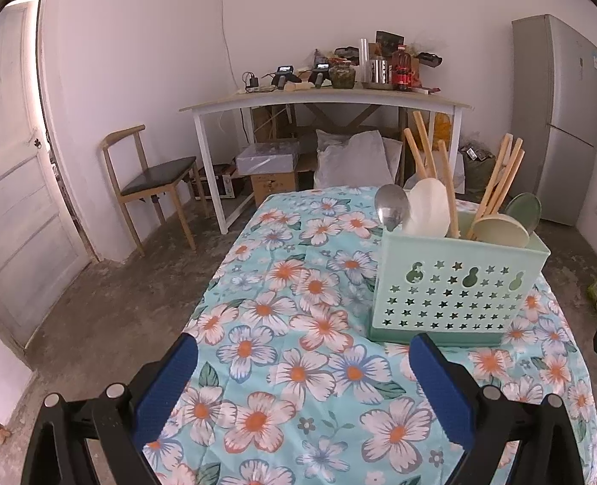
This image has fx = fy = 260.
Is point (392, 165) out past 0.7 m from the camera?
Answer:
yes
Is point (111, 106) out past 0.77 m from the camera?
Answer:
yes
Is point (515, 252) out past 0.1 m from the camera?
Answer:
yes
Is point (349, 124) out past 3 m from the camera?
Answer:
no
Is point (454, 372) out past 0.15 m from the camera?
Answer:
no
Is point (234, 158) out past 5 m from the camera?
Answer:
no
